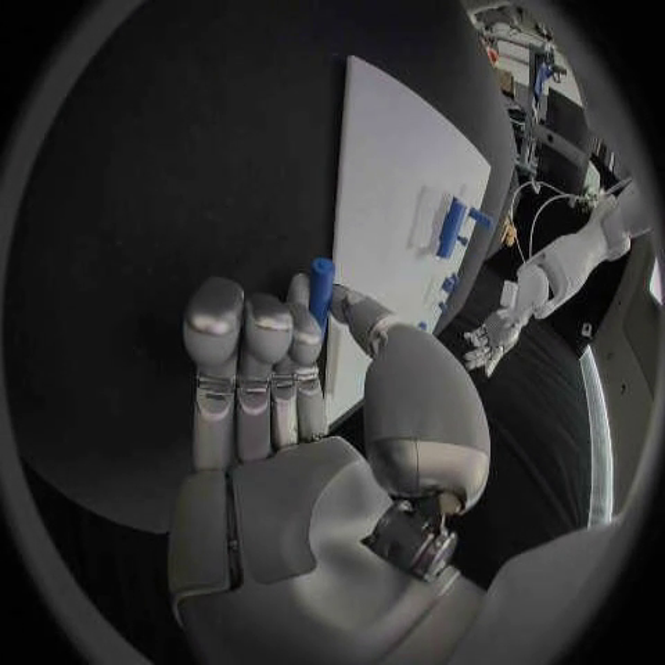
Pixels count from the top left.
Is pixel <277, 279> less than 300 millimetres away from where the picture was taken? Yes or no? Yes.
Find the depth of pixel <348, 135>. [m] Approximately 0.095 metres.
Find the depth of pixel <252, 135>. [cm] Approximately 7.1 centimetres.
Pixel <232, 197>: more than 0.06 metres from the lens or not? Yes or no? Yes.
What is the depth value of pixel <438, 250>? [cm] Approximately 20.6 centimetres.
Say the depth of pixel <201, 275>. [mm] Approximately 94 millimetres.
